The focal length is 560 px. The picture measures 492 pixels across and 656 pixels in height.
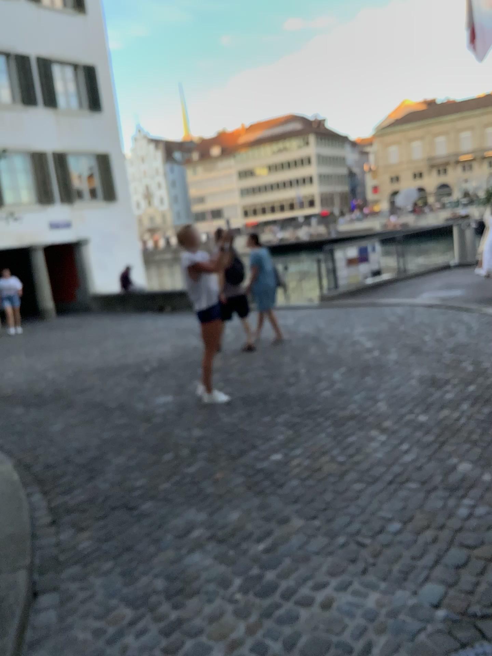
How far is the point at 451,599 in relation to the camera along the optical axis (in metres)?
2.14

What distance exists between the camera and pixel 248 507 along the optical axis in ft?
10.2

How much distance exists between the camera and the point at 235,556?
2.62 meters

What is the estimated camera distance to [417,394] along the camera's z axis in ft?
15.8

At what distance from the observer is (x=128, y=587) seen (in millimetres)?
2494

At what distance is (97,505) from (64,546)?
462mm

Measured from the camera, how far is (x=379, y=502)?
2.99m

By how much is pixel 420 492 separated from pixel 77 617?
6.07 feet

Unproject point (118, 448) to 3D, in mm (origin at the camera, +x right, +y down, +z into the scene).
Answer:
(-1000, 1005, 4371)

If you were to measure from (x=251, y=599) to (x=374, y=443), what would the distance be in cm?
181

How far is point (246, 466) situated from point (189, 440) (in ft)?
2.59

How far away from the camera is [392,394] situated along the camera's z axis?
4.89 m

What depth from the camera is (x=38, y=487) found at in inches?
150

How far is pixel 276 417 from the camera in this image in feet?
15.3

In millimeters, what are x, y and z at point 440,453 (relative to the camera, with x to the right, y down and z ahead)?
(1254, 850, 3555)

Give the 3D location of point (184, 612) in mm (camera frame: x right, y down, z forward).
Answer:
(-245, 1183, 2252)
